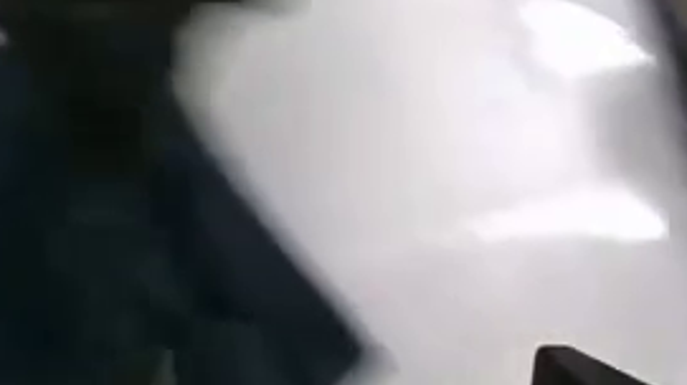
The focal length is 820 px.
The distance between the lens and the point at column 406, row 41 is 34.9 centimetres.
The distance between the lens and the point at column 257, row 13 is 32.1 centimetres.
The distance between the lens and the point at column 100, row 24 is 16.0 centimetres.
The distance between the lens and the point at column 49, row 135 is 26.9 centimetres.
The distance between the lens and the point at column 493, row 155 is 35.1 centimetres.
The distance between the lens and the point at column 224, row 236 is 28.7 centimetres.
